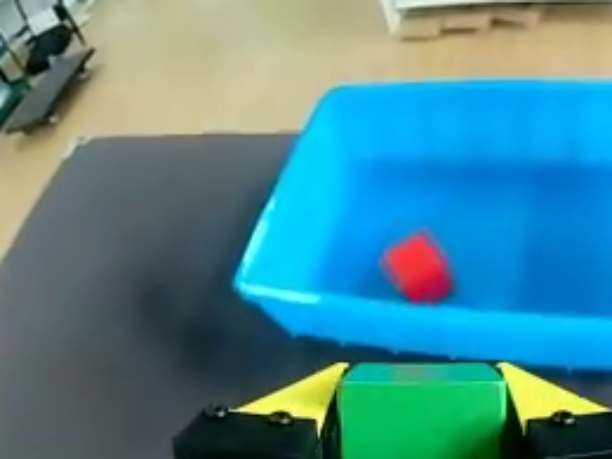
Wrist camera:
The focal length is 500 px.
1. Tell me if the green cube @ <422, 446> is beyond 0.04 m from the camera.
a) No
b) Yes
b
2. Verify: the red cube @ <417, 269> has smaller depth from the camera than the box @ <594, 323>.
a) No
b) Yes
a
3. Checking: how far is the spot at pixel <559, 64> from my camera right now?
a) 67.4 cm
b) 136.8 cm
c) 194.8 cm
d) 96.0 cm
b
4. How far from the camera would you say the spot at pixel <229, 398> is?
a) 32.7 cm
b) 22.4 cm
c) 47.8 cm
a
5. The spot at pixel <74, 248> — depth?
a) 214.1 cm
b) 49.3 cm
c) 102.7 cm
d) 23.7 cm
b
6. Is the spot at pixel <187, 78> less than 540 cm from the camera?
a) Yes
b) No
a
